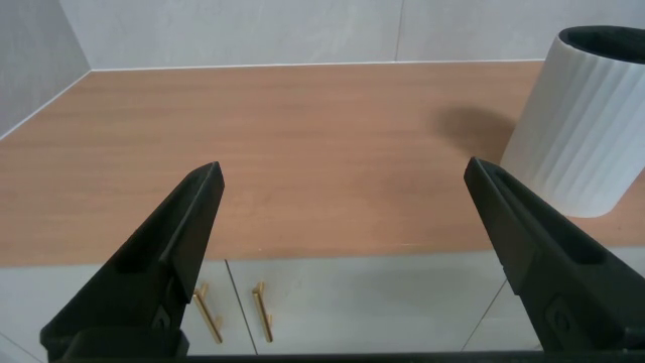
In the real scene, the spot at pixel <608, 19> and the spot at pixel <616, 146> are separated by 0.656 meters, point to point.
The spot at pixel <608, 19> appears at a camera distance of 0.751 meters.
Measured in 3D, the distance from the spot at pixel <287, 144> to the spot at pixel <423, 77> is 0.405 meters.
